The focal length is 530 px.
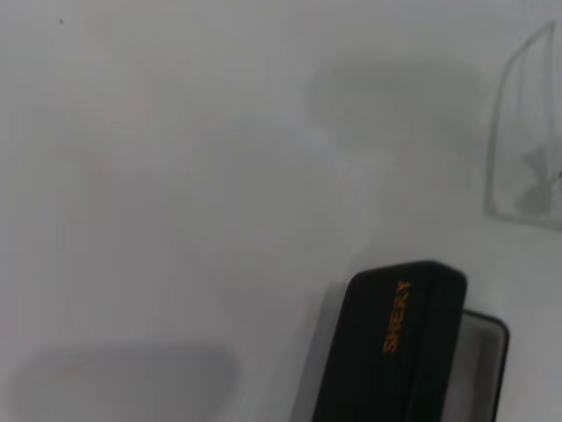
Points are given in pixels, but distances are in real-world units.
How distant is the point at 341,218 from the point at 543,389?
0.427 feet

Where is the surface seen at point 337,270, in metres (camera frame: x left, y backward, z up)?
(-0.033, -0.286, -0.030)

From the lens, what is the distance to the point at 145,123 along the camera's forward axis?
0.321 metres

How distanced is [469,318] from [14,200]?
0.255m

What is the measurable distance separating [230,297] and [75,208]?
0.336 feet

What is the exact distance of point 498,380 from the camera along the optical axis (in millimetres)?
265

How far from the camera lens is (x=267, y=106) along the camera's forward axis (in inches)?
12.72

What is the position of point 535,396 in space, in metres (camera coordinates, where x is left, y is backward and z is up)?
(-0.126, -0.262, -0.089)

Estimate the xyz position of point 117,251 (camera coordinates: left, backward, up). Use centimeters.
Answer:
(8.6, -29.2, -2.1)

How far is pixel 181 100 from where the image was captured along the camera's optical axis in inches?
12.84

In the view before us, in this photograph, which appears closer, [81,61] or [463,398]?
[463,398]

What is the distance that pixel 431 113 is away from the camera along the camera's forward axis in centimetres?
31.9

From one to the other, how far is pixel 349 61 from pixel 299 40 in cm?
3.4

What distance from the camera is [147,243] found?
293 mm

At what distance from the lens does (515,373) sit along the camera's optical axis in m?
0.266

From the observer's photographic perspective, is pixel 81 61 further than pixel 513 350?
Yes

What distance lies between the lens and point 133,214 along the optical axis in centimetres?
30.0

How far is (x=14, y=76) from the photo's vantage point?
33.4cm

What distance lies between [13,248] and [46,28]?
14.7cm

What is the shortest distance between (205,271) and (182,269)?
0.013 meters
